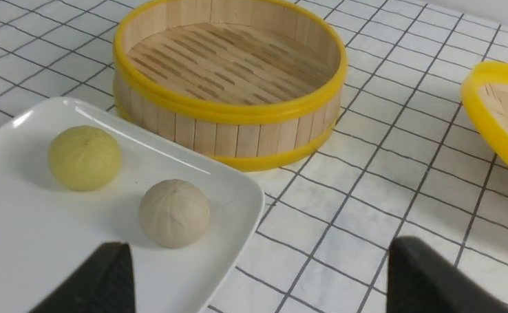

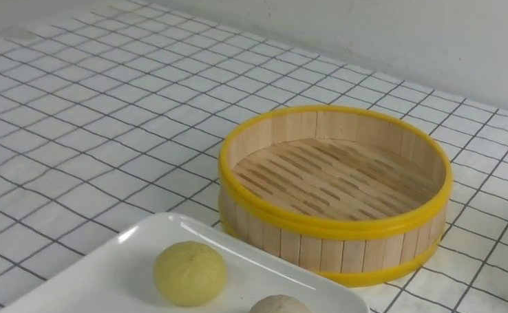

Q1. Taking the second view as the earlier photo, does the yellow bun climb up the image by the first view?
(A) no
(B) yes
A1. (B)

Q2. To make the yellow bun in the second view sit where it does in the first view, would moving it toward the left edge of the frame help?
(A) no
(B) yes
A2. (B)

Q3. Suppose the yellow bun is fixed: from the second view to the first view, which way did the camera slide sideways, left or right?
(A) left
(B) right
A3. (B)

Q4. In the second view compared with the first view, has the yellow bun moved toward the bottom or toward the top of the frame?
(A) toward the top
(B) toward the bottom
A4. (B)

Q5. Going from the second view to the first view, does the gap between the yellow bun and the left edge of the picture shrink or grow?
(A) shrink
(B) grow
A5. (A)

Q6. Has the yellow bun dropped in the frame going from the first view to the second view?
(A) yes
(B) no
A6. (A)

